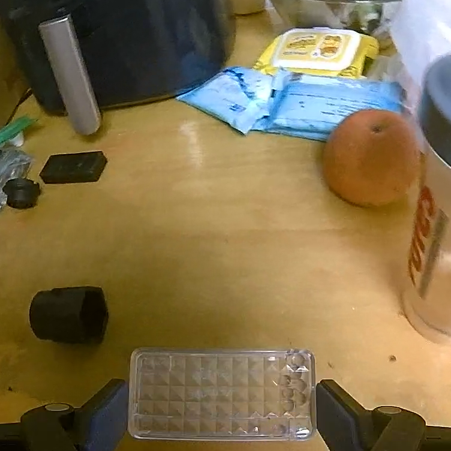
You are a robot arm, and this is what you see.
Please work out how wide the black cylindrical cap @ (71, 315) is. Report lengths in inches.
1.6 in

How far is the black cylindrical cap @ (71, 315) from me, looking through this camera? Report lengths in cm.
29.7 cm

